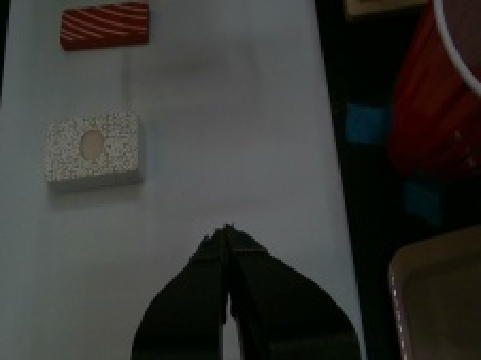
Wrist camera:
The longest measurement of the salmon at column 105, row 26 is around 7.4cm.
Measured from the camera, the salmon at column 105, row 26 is 27.3cm away.
